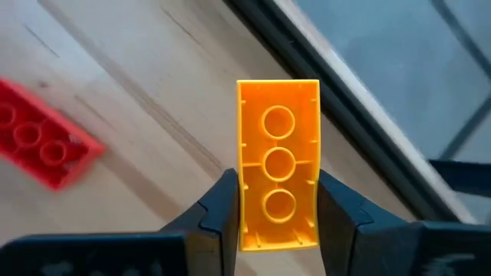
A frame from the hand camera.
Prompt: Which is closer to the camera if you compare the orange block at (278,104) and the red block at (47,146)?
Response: The orange block.

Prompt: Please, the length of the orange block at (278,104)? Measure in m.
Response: 0.061 m.

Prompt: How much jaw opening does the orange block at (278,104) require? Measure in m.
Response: 0.029 m.

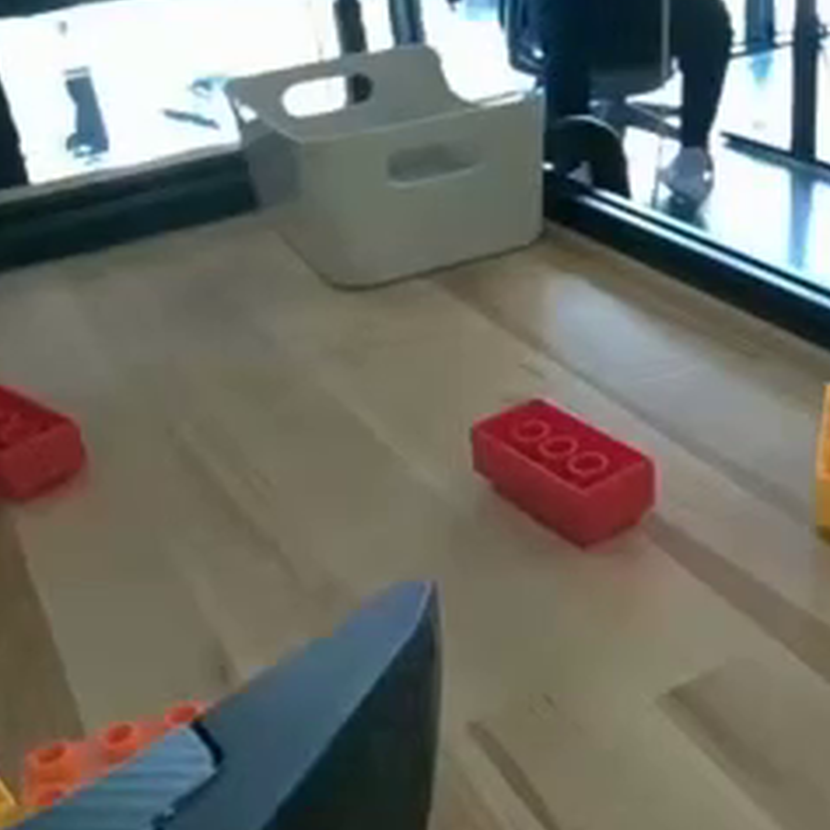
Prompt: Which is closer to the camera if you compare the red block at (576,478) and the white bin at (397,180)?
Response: The red block.

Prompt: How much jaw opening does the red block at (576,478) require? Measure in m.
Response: 0.037 m.

